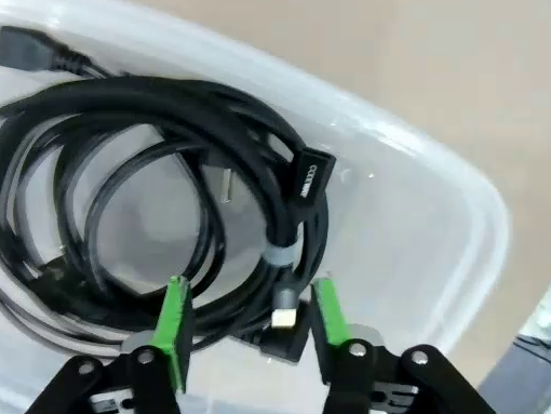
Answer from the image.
Compute the depth of the spot at (352, 306) in camera coordinates. I need it in centimeters. A rough figure will do.
Around 29 centimeters.

The spot at (65, 49) is less than 30 centimeters from camera, true? Return a boolean.
True

The spot at (546, 325) is less than 100 centimeters from camera, true? Return a boolean.
True

Work out which of the spot at (264, 146) and the spot at (525, 309) is closer to the camera.
The spot at (264, 146).

depth of the spot at (31, 88)
I need it in centimeters. A rough figure will do.
Around 19 centimeters.

